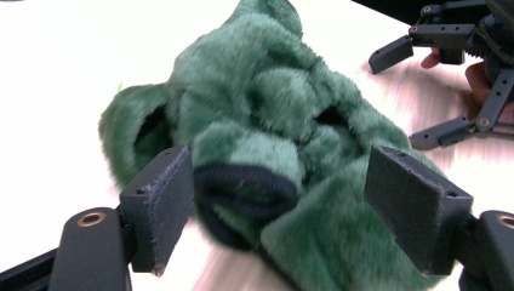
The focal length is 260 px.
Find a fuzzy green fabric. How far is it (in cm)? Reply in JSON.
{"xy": [277, 124], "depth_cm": 14.8}
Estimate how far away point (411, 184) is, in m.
0.07
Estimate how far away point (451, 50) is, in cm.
24.6
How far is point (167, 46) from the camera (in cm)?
24.6
